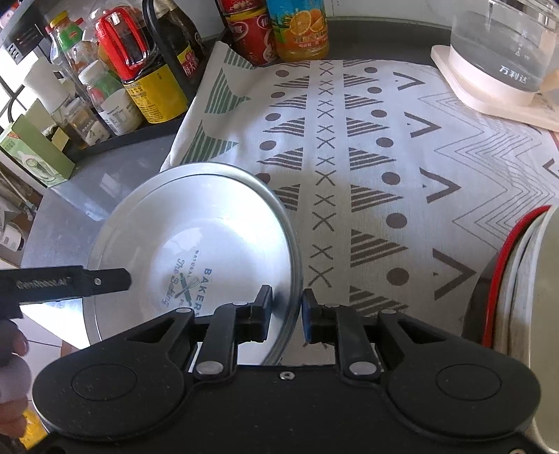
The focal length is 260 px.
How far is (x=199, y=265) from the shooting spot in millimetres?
186

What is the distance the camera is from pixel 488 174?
0.666ft

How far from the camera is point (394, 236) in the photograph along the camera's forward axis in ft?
0.66

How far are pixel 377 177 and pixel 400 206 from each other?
0.04m

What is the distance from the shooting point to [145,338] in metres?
0.07

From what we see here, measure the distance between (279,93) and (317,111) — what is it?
68mm

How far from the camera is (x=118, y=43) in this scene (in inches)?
7.24

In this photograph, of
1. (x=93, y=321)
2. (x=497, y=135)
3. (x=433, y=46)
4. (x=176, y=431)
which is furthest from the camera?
(x=433, y=46)

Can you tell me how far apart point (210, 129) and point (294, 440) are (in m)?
0.31

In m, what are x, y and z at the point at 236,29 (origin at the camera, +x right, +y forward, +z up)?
(-0.073, 0.289, 0.293)

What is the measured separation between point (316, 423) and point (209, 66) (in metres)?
0.35

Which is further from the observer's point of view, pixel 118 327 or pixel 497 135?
pixel 497 135

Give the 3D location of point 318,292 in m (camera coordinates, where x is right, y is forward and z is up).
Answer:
(0.024, 0.193, -0.047)

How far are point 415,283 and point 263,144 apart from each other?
20.2 centimetres

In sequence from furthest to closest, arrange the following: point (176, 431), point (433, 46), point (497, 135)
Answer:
1. point (433, 46)
2. point (497, 135)
3. point (176, 431)

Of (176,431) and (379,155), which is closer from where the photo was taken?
(176,431)

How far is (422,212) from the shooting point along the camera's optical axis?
20.3cm

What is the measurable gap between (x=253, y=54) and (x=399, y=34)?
0.791 ft

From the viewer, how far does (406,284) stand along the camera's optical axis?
0.18 meters

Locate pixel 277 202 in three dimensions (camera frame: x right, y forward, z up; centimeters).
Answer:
(-0.6, 16.2, 1.8)

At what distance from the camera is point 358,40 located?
1.057 ft

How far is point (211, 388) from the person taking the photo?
0.161ft

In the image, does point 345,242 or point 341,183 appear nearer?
point 345,242
